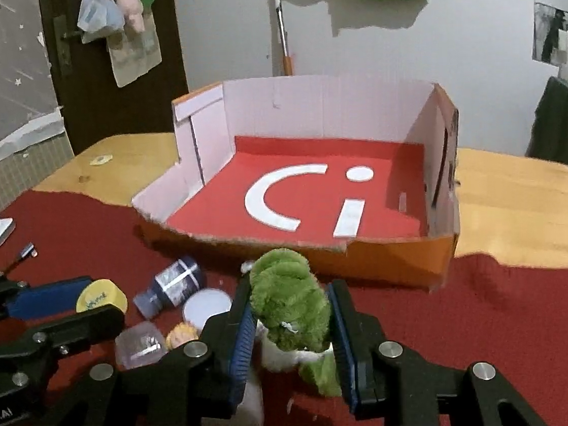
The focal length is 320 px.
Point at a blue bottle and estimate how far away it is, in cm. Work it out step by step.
Pixel: (171, 286)
Edges: (157, 273), (181, 305)
Span in the image = sqrt((181 - 157)**2 + (305 - 273)**2) = 40 px
Actual span ~ 2.9 cm
Depth = focal length * actual span / span in the image = 320 * 2.9 / 40 = 23.2 cm
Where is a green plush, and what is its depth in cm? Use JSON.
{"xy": [287, 301], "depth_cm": 9.6}
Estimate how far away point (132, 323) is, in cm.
21.2
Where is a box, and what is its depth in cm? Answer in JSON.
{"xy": [307, 195], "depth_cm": 33.8}
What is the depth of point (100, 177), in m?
0.460
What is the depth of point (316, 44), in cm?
132.3
